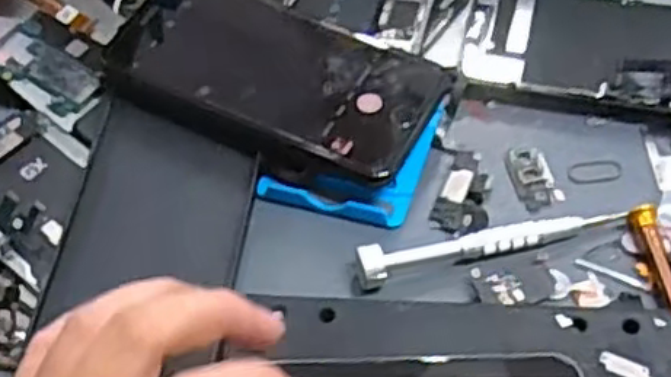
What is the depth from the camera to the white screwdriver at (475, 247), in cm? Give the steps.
Opposite edges: (356, 261), (624, 221)
True span across the line of sight ≈ 11.6 cm
Span in pixels = sqrt((624 - 356)^2 + (261 - 221)^2) = 271 px
Focal length ≈ 900 px
Distance = focal length * true span / span in pixels = 900 * 11.6 / 271 = 38.5 cm
